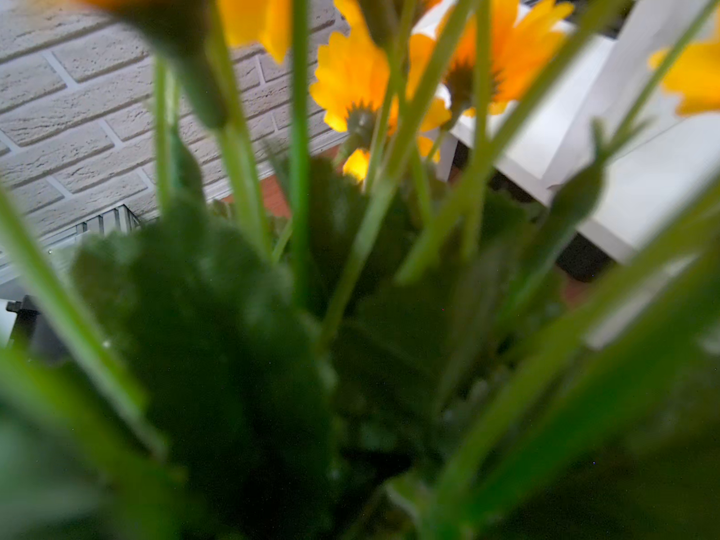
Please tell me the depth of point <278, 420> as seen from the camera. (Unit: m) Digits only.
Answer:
0.065
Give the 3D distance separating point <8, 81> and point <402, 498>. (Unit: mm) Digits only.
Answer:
610
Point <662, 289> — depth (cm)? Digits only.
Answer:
5.5
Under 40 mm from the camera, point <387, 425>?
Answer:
No
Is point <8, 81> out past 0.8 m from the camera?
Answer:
No
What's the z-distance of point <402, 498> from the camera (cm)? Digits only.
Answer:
6.6
